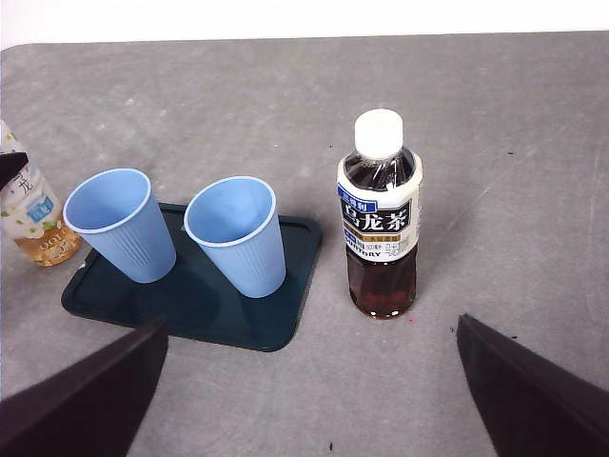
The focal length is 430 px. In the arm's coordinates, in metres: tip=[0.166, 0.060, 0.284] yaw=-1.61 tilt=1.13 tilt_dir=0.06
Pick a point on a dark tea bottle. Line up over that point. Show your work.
Dark tea bottle: pixel (381, 214)
Where the gripper would land: below the picture
Error right in the picture ≈ 0.025 m
Error up in the picture ≈ 0.141 m
Picture right, in the arm's axes = (cos(yaw), sin(yaw)) = (cos(-1.61), sin(-1.61)) = (-0.039, -0.999)
Picture up, in the arm's axes = (-sin(yaw), cos(yaw)) = (0.999, -0.039)
Move = error right × picture right + error up × picture up = 0.025 × (-0.039, -0.999) + 0.141 × (0.999, -0.039) = (0.140, -0.030) m
Target = tip + move = (0.166, 0.060) + (0.140, -0.030) = (0.306, 0.030) m
Distance to move = √(0.140² + (-0.030)²) = 0.143 m
Already lined up (within 0.02 m)? 0.143 ≥ 0.02, so no
